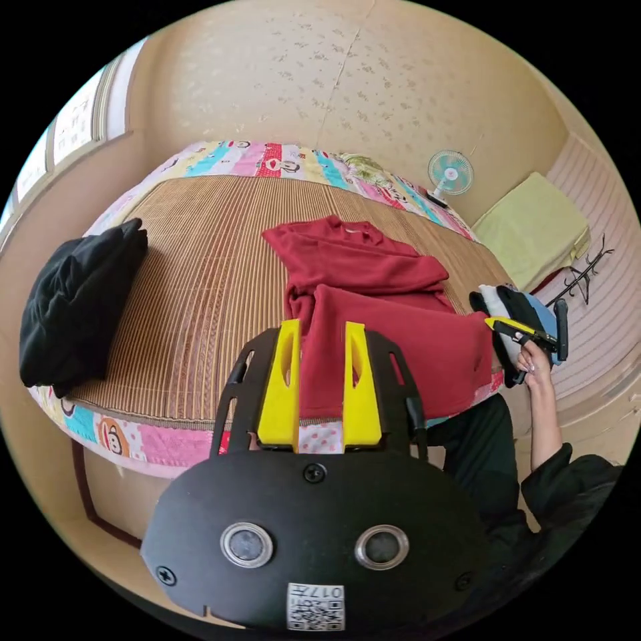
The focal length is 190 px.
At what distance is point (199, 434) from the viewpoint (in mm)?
208

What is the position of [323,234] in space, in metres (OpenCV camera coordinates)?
(0.002, -0.245, 0.465)

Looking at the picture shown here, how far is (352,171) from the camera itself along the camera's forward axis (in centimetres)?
95.8

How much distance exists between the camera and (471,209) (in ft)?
4.677

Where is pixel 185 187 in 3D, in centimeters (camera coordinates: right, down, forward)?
(-51.9, -52.2, 47.5)

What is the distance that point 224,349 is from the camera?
0.278 meters

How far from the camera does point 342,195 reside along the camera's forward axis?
685mm

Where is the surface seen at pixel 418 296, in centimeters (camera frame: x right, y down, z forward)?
(25.8, -7.9, 46.2)

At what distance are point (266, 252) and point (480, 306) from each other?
727mm

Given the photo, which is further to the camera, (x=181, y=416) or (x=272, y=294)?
(x=272, y=294)

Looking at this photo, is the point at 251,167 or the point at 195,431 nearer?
the point at 195,431

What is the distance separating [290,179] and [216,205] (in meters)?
0.372

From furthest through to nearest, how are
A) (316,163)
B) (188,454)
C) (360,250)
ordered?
(316,163)
(360,250)
(188,454)

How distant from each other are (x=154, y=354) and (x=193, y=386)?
9.6 centimetres

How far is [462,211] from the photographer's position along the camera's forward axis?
1465 millimetres

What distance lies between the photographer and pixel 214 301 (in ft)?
1.030

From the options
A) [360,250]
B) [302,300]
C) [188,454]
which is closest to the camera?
[188,454]

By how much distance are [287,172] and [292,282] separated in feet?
2.399

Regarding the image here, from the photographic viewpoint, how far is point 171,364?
0.788 feet

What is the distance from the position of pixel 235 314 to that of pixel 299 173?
79.8 centimetres

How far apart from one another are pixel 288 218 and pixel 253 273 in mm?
246

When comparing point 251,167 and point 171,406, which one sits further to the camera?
point 251,167

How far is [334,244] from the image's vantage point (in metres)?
0.428
